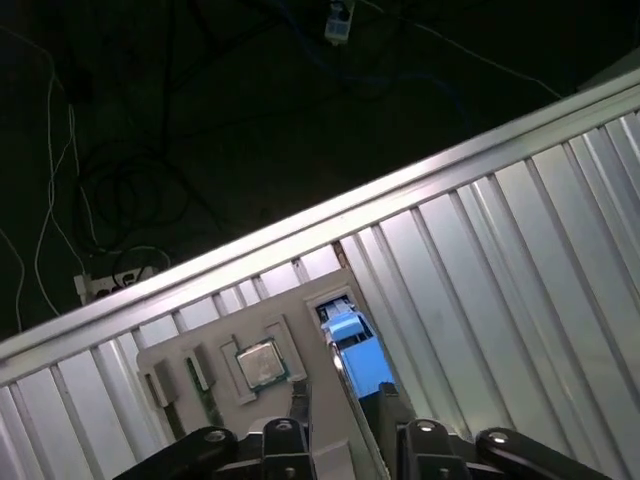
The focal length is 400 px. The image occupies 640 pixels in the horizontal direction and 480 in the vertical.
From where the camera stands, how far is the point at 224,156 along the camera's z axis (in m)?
1.213

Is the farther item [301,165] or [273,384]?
[301,165]

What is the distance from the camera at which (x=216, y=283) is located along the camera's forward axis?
1.186 feet

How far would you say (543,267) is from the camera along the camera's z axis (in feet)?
1.213

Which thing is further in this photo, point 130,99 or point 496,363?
point 130,99

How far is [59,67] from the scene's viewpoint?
121.7 centimetres

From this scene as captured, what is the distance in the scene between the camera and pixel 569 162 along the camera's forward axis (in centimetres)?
37.5

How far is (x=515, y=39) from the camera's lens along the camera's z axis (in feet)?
4.112

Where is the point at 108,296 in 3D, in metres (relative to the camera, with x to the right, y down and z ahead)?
(-0.193, 0.047, 0.359)

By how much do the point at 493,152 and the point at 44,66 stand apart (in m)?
1.407

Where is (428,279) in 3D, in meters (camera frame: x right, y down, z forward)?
(0.101, 0.032, 0.367)

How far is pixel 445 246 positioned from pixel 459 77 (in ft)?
3.527

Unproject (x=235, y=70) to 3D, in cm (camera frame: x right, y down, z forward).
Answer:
(-26.3, -54.3, 122.3)

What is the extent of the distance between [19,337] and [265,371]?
228 millimetres

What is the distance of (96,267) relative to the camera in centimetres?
119.3

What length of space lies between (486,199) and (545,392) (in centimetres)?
18.8

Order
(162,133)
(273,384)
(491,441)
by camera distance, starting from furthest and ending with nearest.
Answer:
(162,133)
(273,384)
(491,441)

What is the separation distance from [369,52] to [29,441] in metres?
1.253

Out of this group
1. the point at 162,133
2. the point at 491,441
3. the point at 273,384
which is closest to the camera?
the point at 491,441

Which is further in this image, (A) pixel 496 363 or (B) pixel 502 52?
(B) pixel 502 52

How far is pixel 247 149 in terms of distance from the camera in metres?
1.215

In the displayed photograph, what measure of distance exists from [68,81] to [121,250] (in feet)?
1.822

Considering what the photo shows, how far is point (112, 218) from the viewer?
1201mm
